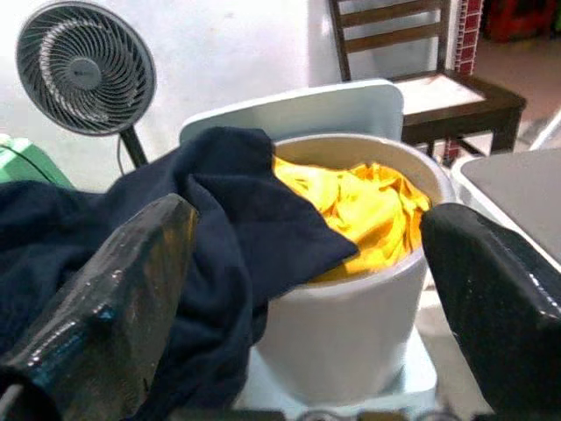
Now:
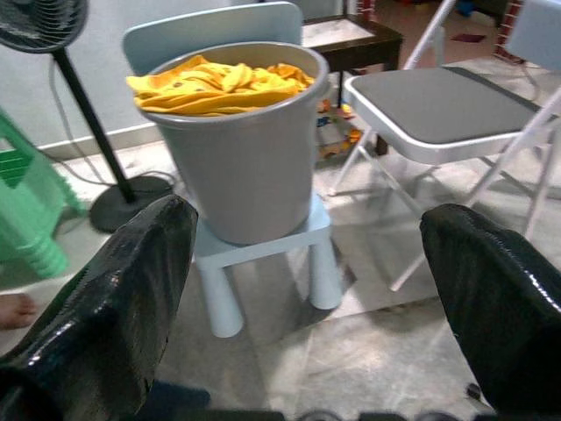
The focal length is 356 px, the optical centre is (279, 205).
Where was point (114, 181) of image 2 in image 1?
hidden
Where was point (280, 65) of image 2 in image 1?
[373, 165]
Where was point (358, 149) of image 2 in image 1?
hidden
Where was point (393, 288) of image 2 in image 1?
out of view
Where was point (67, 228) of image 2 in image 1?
hidden
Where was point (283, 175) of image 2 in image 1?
[379, 342]
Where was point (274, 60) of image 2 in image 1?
[367, 159]
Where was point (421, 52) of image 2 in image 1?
[559, 127]
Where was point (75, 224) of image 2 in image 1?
hidden
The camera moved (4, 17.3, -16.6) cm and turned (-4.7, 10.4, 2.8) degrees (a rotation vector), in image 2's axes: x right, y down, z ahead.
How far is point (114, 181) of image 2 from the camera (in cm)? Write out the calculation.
In image 1: hidden, so can't triangulate
Estimated depth ≈ 143.9 cm
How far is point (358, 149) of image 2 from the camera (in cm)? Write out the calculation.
In image 1: hidden, so can't triangulate
Estimated depth ≈ 114.9 cm
